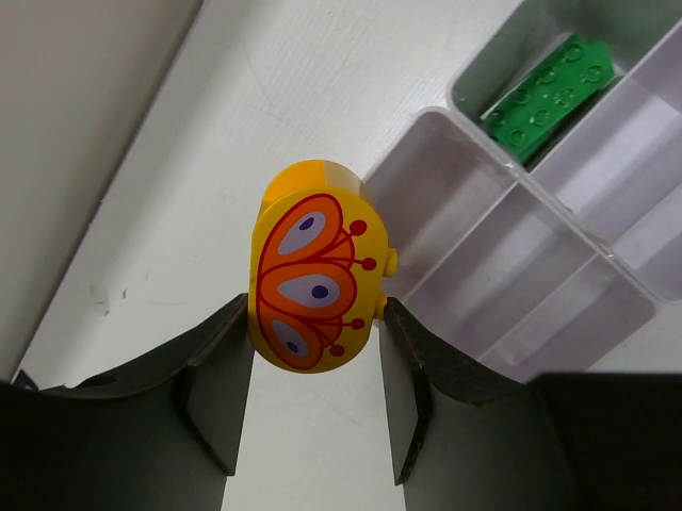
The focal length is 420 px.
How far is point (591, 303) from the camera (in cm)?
27.4
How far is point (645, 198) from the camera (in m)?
0.256
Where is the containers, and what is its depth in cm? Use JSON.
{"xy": [501, 228], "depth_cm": 28.6}
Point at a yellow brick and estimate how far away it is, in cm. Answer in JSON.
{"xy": [310, 272], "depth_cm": 12.3}
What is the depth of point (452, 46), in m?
0.283
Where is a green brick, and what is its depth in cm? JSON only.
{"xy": [549, 95], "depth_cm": 23.1}
